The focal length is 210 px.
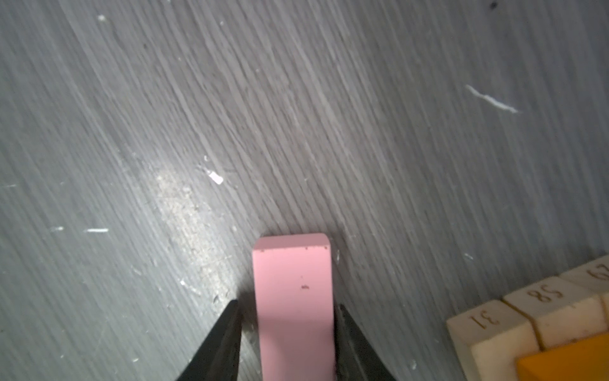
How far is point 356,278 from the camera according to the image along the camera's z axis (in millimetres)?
94

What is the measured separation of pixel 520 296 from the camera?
9.2cm

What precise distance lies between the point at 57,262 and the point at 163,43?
3.95 inches

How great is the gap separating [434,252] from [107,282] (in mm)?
145

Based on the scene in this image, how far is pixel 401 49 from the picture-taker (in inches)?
3.32

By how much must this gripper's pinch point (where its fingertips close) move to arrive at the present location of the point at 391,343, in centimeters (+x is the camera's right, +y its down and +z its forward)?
(4.6, 1.4, 0.2)

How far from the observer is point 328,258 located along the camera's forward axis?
0.251 ft

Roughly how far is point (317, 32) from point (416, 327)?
0.126 meters

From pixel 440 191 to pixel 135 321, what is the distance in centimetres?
14.5

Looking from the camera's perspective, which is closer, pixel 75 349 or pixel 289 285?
pixel 289 285

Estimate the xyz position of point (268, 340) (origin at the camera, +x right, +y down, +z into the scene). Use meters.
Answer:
(-0.009, 0.052, 0.080)

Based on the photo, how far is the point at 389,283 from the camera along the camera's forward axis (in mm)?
94

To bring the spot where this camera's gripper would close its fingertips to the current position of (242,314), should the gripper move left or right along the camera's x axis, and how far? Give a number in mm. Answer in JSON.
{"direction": "left", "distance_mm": 21}

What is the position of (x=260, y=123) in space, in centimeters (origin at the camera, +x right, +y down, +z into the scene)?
(-1.3, -2.6, 8.8)

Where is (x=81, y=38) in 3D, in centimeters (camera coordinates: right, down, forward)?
(-8.4, -5.7, 8.5)

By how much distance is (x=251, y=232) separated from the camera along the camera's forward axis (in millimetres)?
92

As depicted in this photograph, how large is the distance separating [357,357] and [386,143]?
7.2 cm

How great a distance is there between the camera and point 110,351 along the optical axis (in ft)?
0.323

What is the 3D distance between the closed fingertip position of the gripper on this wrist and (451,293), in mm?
72

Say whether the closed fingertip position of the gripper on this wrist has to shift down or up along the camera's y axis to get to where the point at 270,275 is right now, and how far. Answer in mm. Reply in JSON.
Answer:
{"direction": "up", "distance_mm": 22}

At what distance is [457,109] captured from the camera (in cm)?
8.6

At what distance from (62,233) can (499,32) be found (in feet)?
0.647

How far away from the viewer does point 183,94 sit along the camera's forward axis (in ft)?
0.284
